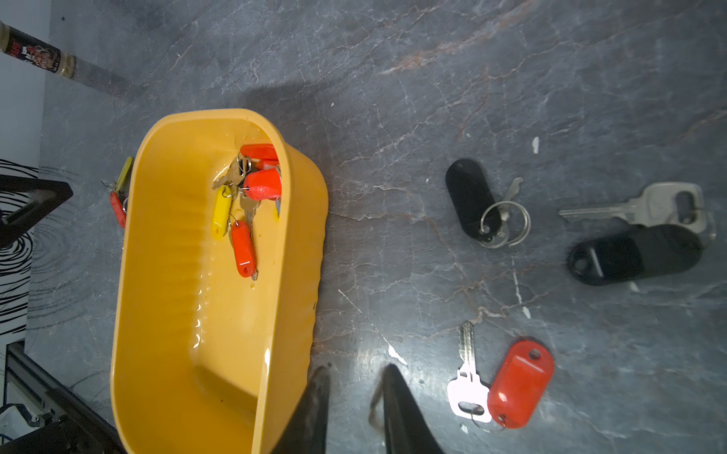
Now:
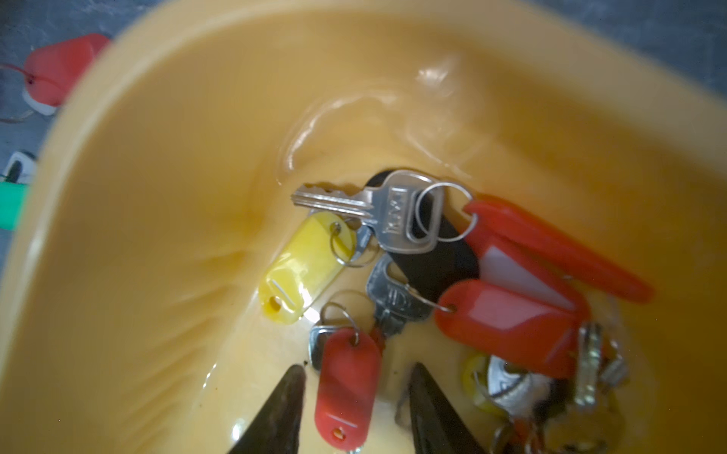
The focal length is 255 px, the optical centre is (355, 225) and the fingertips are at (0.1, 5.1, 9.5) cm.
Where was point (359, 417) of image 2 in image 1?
[249, 257]
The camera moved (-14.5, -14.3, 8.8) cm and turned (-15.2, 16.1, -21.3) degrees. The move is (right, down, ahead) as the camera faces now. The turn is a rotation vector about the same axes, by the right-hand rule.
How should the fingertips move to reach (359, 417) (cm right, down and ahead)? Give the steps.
In image 1: (249, 257)
Lens distortion: small
Corrected for the turn = (249, 257) rotated by (15.2, -16.1, 21.3) degrees = (156, 125)
Parallax in y = 125 - 417 = -292 px
Pixels from centre = 125 - 225 = -100 px
Depth = (focal length · move down - pixels from centre · move ahead) / parallax = (255 · (-14.3) - (-100) · 8.8) / (-292) = (-3646.5 - (-880)) / (-292) = -2766.5 / (-292) = 9.5 cm
Right of the camera ≈ 0.1 cm
Down from the camera ≈ 6.7 cm
From the fingertips = (right, down, depth) - fingertips = (0.1, 6.7, 9.5) - (0.1, 5.1, 9.5) = (0.0, 1.6, 0.0) cm
Would the fingertips close on that exact spot? maybe
